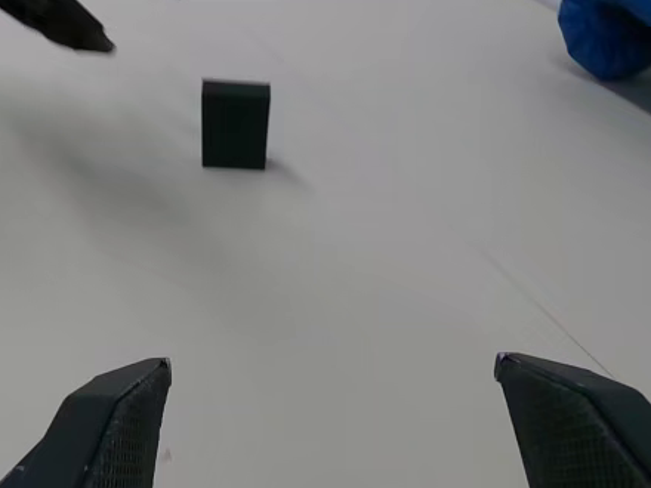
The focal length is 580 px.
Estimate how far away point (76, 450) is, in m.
0.068
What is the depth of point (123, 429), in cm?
7.5
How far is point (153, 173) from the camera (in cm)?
35.7
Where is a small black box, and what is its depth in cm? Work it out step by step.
Position in the image: (235, 108)
Edges: (233, 168), (237, 82)
Apparent size = √((237 − 233)² + (168 − 82)²) = 86 px
True size ≈ 5.0 cm
Distance from the camera = focal length × true size ÷ apparent size = 580 × 5.0 ÷ 86 = 33.7 cm
